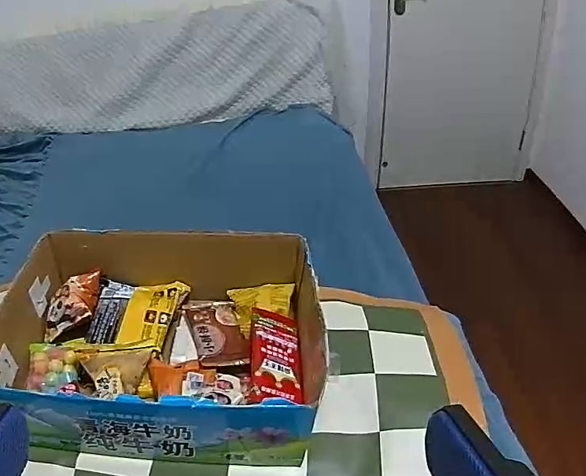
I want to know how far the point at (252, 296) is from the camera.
~590 millimeters
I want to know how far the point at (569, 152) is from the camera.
~1974 millimeters
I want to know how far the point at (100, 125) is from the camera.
~1719 millimeters
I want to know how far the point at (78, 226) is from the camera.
~1285 millimeters
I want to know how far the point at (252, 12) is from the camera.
~1618 millimeters
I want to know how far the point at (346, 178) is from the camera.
~1440 millimeters
